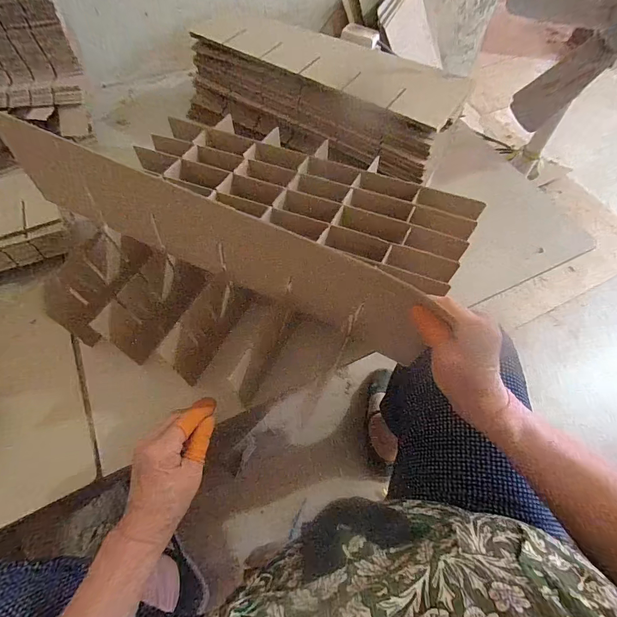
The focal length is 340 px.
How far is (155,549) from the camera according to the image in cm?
29.5

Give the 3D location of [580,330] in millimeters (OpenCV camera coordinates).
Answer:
(712, 56, 896)

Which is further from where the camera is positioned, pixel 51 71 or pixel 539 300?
pixel 539 300

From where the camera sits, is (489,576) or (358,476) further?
(358,476)

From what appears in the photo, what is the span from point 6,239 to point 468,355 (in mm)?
582

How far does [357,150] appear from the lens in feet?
1.76

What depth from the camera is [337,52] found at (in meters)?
0.56

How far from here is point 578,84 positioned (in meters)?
0.58

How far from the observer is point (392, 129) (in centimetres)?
50.0

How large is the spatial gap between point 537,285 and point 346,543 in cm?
91.7

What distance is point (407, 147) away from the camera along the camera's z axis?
503 mm

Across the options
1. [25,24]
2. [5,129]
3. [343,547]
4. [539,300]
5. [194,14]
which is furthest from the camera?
[539,300]

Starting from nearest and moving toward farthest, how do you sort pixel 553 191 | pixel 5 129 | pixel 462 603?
pixel 462 603
pixel 5 129
pixel 553 191

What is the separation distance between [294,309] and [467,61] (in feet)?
3.82

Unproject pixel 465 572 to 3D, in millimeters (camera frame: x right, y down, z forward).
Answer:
(93, 156, 202)

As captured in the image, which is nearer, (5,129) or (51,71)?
(5,129)

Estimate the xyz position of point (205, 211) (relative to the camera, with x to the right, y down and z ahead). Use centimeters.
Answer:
(-12.8, -12.1, 42.8)

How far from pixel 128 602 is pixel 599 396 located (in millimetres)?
1045

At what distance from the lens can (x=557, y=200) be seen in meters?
1.11

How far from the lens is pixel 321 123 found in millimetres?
547

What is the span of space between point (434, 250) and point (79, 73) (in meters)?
0.67

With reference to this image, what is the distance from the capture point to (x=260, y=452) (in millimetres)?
758

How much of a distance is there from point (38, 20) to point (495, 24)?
178.9 centimetres
